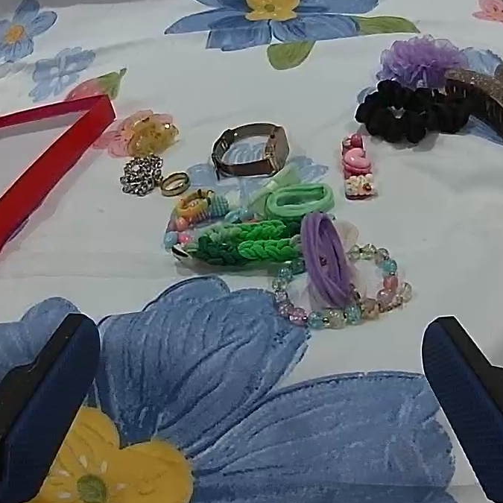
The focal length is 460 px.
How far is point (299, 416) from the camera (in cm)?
16.9
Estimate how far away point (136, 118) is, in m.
0.450
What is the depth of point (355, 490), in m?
0.139
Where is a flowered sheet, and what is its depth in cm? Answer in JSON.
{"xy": [254, 478], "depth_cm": 15.3}
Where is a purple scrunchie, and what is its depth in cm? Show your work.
Location: (324, 259)
Opposite edges: (312, 212), (337, 307)
Span in the image = √((337 - 312)² + (307 - 212)²) = 98 px
Real span ≈ 5.1 cm
Depth = focal length · real span / span in the image = 460 · 5.1 / 98 = 23.9 cm
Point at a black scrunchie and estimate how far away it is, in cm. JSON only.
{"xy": [395, 115], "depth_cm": 34.0}
